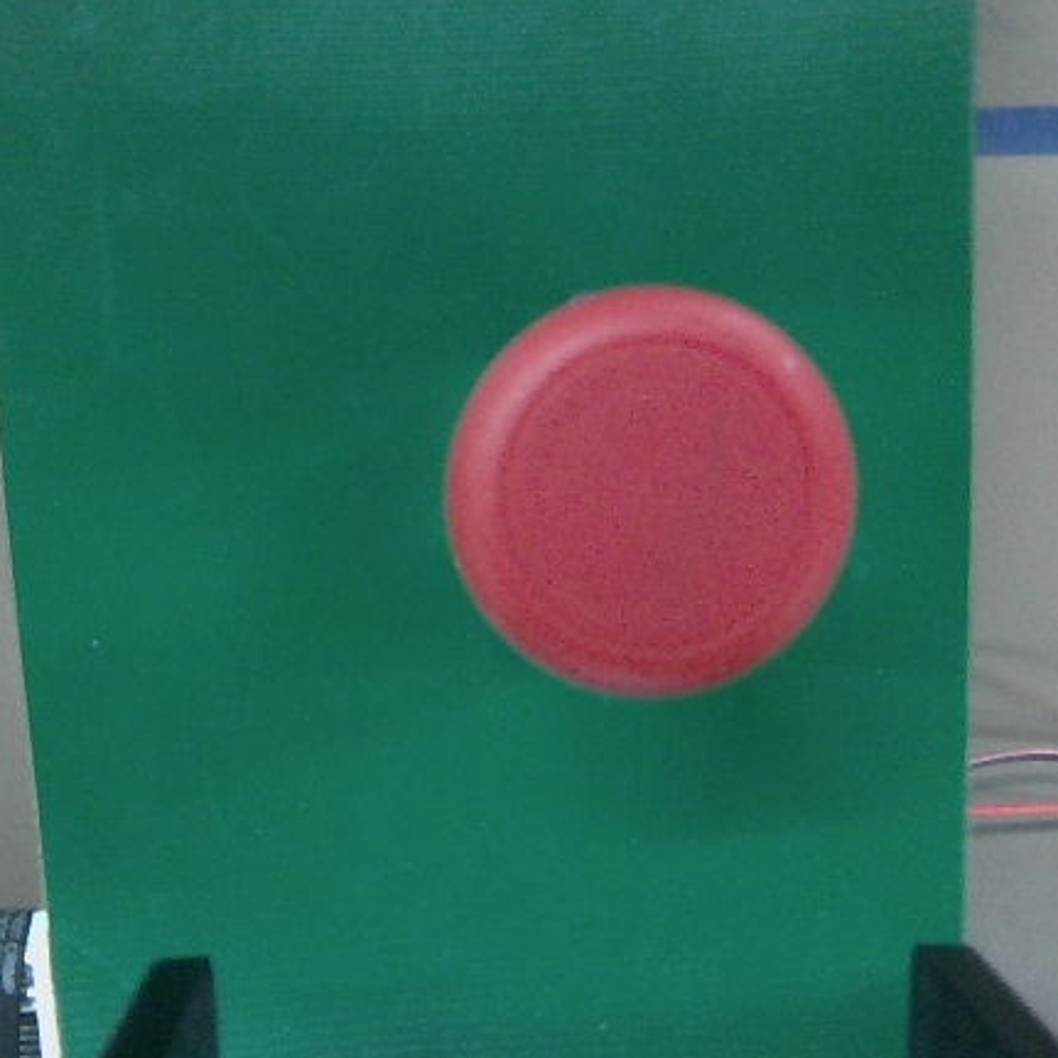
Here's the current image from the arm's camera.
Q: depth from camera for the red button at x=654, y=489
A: ~15.8 cm.
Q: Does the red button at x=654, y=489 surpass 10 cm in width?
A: No.
